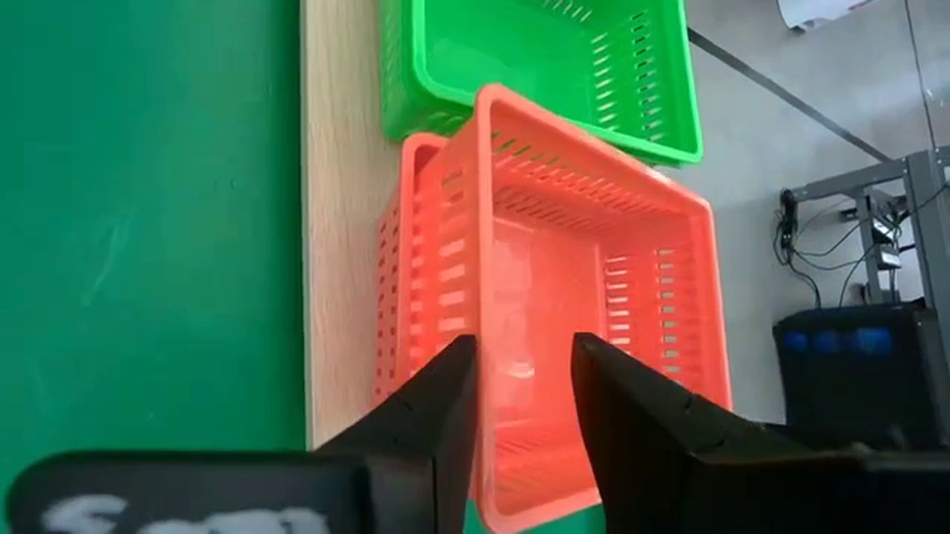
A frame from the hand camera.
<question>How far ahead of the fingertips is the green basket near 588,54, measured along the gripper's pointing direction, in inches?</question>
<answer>8.7</answer>
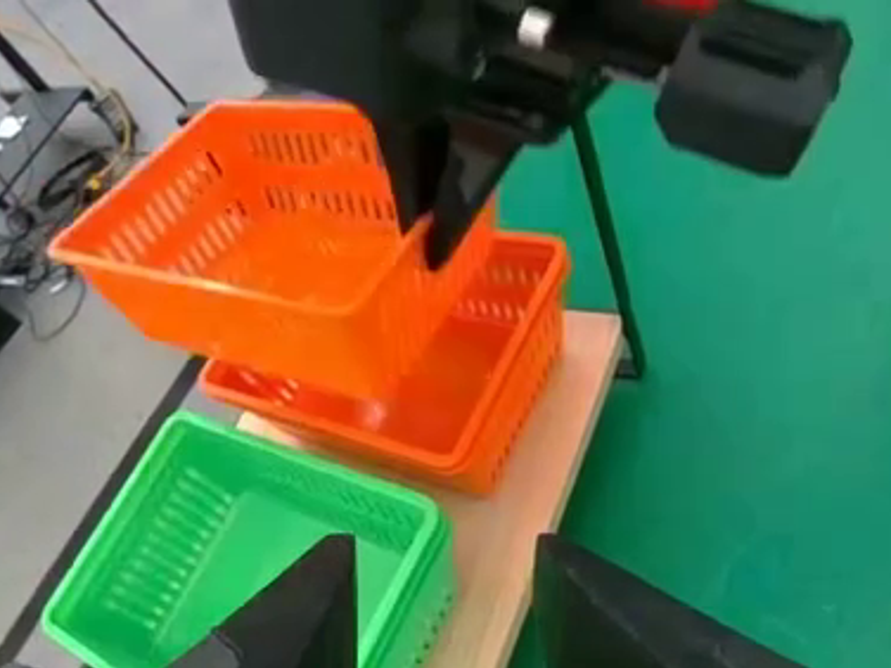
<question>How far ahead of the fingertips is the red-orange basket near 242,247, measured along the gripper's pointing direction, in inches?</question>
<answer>11.2</answer>
